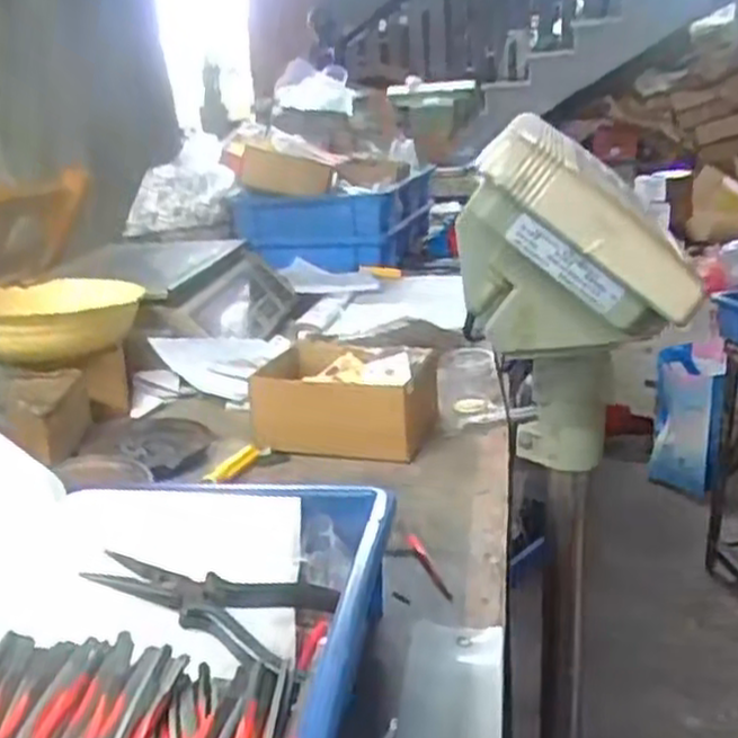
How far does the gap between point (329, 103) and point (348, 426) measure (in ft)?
4.52

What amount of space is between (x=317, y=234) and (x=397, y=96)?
1.15 metres

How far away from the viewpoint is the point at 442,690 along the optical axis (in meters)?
0.45

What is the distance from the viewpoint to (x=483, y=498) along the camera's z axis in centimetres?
64.2

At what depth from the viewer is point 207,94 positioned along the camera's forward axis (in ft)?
8.02

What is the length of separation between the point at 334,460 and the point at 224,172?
80.7cm

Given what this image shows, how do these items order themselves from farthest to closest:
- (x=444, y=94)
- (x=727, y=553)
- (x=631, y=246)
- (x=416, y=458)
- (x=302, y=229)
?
(x=444, y=94)
(x=727, y=553)
(x=302, y=229)
(x=416, y=458)
(x=631, y=246)

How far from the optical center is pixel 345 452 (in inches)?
28.74

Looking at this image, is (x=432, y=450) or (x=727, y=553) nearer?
(x=432, y=450)

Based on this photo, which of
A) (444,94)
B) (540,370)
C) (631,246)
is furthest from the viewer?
(444,94)

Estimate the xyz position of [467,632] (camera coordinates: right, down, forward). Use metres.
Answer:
(0.058, 0.156, 0.495)

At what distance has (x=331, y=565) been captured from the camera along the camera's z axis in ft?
1.64

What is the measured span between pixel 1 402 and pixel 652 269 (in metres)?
0.54

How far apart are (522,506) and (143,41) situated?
3.607ft

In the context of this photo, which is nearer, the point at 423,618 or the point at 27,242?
the point at 423,618

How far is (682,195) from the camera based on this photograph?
2658mm

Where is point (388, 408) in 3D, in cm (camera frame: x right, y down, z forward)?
(1.6, 3.3, 70.5)

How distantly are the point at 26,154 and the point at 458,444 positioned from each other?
90.5cm

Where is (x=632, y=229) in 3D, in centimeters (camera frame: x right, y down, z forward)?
(15.3, -8.1, 49.7)

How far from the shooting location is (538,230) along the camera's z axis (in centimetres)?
50.0

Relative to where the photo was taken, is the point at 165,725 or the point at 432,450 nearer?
the point at 165,725

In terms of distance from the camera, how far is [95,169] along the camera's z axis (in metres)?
1.31

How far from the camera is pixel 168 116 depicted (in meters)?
1.39
